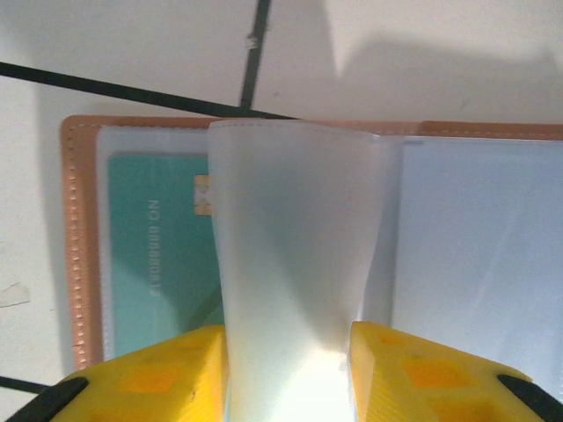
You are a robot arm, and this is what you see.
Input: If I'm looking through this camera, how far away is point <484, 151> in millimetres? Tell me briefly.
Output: Point <484, 151> is at a depth of 97 mm.
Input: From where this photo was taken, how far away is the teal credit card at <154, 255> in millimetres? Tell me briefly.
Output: Measured from the camera, the teal credit card at <154, 255> is 97 mm away.
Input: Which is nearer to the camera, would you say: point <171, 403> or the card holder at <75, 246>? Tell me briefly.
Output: Between point <171, 403> and the card holder at <75, 246>, the lens is nearest to point <171, 403>.
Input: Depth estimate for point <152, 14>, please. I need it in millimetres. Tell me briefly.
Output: Seen from the camera, point <152, 14> lies at a depth of 100 mm.
